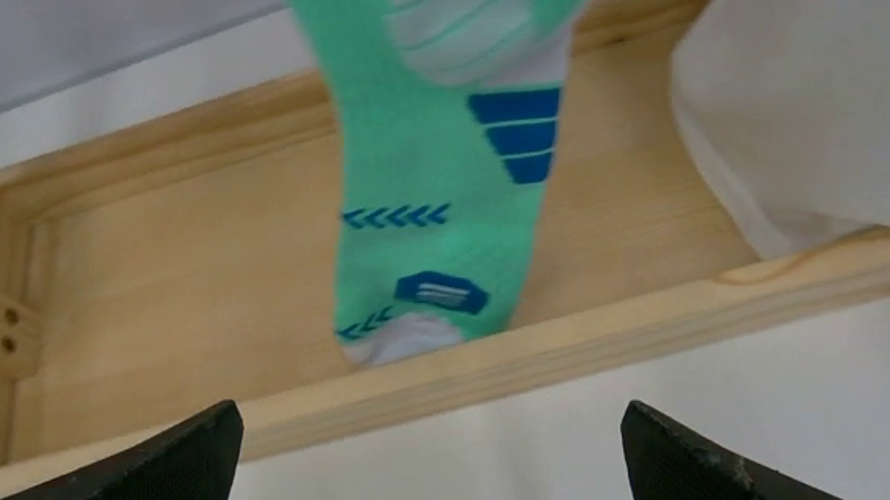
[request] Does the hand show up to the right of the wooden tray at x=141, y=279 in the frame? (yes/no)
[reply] Yes.
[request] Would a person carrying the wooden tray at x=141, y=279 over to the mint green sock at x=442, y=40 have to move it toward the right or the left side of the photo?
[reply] right
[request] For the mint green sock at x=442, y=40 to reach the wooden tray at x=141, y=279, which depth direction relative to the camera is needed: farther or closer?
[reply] farther
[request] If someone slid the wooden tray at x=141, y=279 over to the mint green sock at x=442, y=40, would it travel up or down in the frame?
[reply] up
